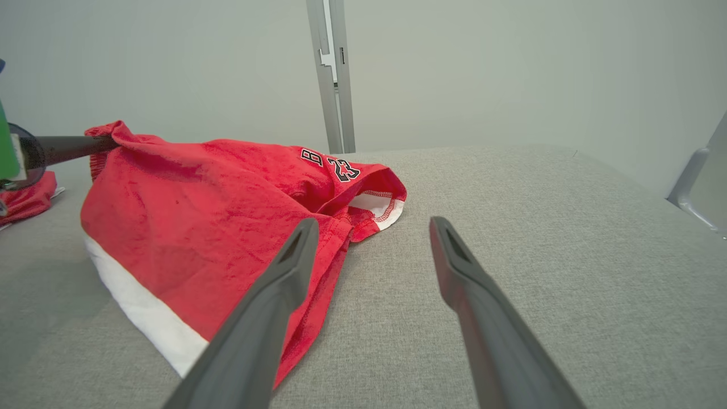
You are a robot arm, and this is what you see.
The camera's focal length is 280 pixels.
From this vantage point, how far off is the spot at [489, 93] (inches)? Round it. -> 27 in
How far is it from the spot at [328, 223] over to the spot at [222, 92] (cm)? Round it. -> 64 cm
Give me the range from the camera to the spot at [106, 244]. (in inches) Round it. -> 9 in
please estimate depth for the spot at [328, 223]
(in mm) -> 231 mm
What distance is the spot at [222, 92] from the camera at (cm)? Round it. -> 70 cm
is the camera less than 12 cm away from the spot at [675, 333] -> no
